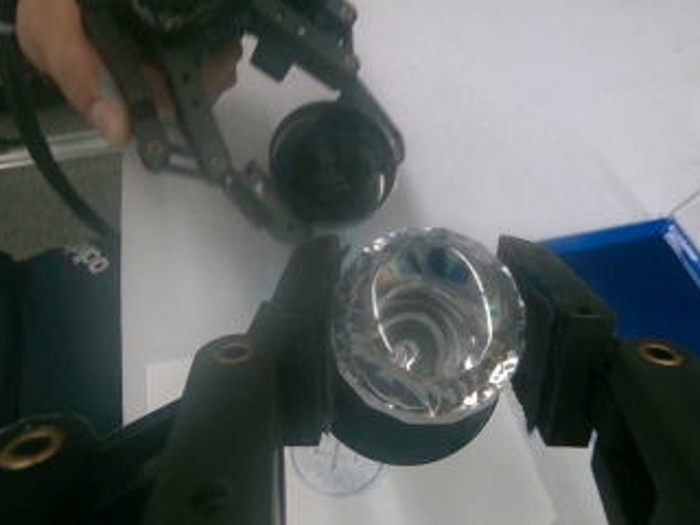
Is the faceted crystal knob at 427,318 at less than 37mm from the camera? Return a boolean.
false
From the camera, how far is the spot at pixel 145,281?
240mm
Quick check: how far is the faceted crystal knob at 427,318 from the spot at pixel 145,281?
193mm
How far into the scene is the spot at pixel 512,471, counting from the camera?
190mm
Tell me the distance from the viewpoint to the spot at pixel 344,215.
196mm
